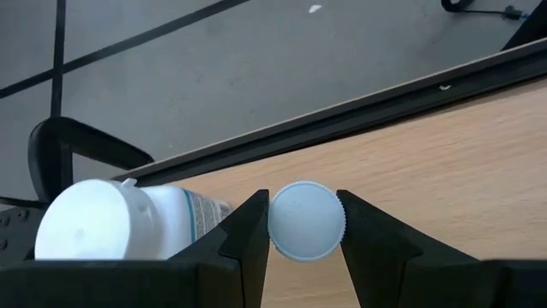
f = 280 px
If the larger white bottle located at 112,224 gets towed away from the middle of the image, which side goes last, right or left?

right

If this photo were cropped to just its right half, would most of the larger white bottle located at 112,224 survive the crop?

no

